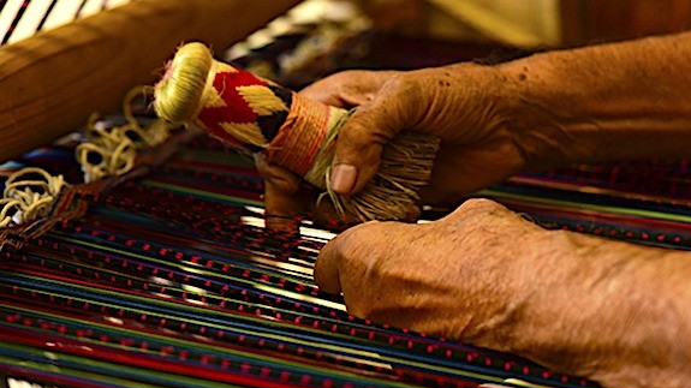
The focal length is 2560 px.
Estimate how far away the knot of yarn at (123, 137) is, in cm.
138.5
